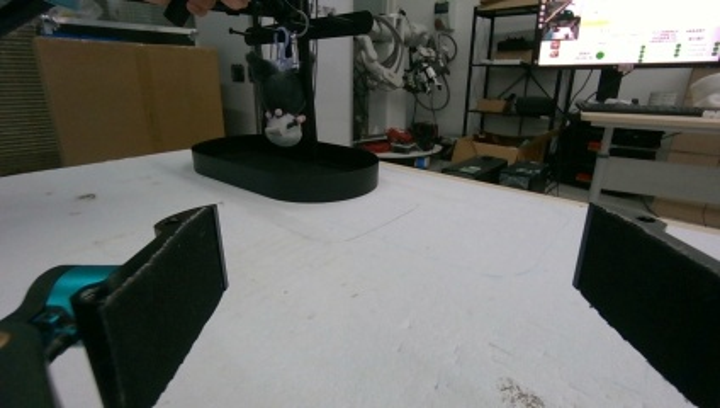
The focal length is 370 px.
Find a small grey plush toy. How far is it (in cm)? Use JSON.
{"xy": [279, 80], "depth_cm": 48.3}
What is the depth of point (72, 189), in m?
0.434
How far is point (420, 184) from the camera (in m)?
0.462
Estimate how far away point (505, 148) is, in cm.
242.9
